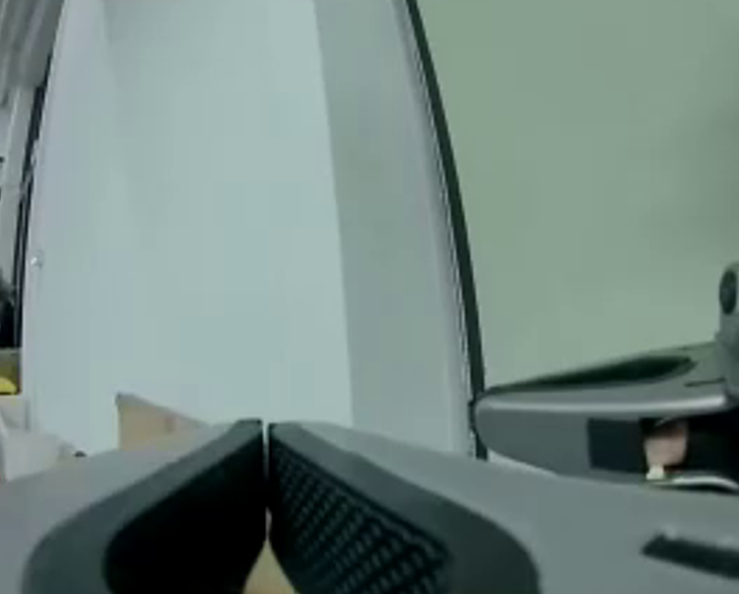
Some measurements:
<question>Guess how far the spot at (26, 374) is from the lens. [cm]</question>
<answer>Somewhere near 175.0 centimetres.</answer>
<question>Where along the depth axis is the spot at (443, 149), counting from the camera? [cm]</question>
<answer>The spot at (443, 149) sits about 62.0 centimetres away.</answer>
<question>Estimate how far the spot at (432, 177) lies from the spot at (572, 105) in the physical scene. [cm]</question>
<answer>Estimated: 21.8 centimetres.</answer>
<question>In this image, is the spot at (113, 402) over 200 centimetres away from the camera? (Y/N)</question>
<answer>N.</answer>
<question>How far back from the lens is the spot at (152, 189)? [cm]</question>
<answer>Roughly 79.2 centimetres.</answer>
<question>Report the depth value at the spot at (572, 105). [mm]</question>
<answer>Approximately 509 millimetres.</answer>
